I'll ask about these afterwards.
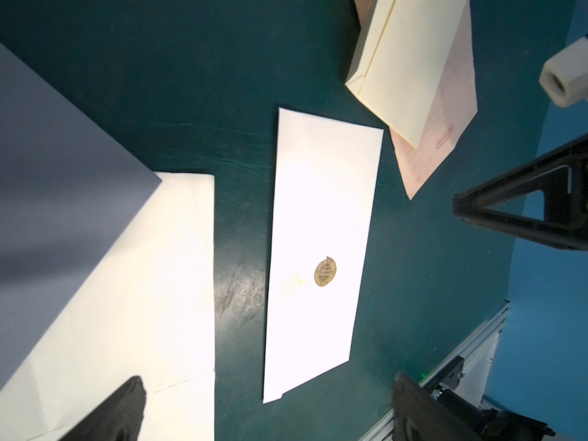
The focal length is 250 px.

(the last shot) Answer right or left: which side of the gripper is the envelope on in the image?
right
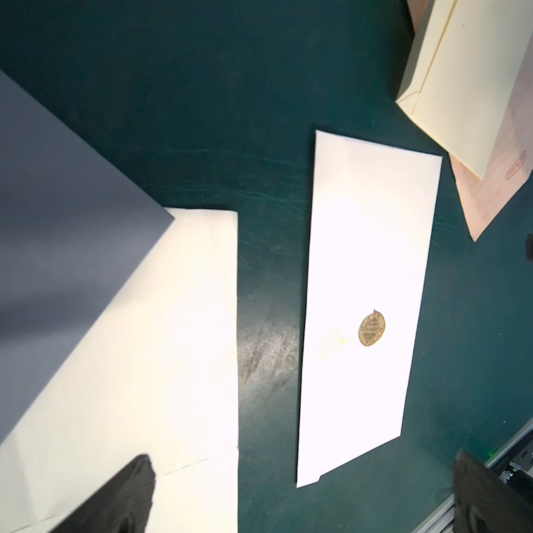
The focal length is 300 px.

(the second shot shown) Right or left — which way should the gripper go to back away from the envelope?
left
